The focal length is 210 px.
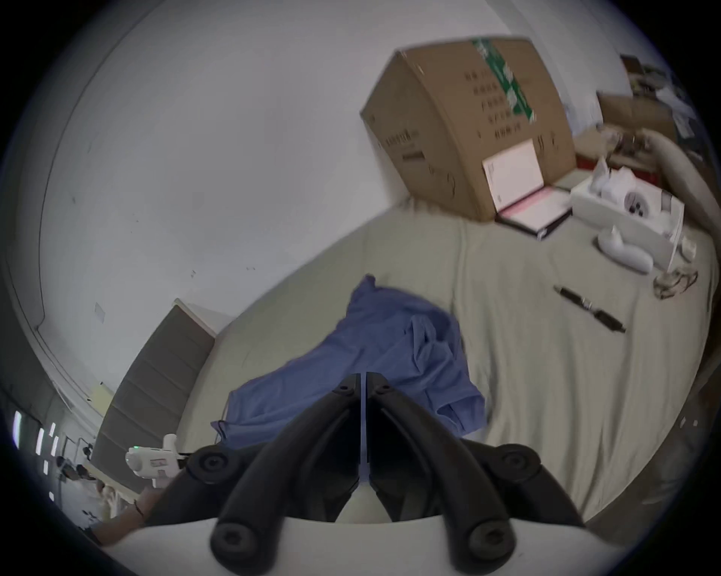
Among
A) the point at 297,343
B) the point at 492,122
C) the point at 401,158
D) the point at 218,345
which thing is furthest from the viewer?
the point at 218,345

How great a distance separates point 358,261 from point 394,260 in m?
0.18

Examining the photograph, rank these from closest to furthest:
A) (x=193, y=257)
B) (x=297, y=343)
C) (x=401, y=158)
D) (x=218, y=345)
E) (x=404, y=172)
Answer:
(x=297, y=343)
(x=401, y=158)
(x=404, y=172)
(x=193, y=257)
(x=218, y=345)

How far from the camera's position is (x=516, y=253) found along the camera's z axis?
35.7 cm

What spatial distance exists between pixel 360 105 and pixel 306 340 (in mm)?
1034

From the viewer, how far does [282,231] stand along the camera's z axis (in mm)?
1020

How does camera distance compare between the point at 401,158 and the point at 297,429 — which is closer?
the point at 297,429

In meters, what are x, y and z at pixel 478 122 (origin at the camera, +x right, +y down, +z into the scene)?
(0.282, -0.396, 0.352)

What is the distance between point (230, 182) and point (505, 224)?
1.15m

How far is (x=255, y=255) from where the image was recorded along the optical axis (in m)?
1.05

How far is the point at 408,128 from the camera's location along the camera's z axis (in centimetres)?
52.9

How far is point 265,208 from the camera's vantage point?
94.8 centimetres

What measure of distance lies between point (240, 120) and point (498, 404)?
4.306ft

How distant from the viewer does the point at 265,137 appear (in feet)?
2.55

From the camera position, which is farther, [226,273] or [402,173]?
[226,273]

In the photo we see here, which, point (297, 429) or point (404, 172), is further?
point (404, 172)

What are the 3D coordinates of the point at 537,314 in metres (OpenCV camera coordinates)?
(0.270, 0.040, 0.250)

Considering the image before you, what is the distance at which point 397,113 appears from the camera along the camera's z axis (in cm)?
51.1

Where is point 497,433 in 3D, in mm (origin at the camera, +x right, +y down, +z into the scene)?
(164, 173, 181)

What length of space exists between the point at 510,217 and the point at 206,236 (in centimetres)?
133.6

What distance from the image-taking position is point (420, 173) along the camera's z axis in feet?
2.35

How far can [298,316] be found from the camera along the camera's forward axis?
0.73 metres

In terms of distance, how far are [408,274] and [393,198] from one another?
25.14 inches
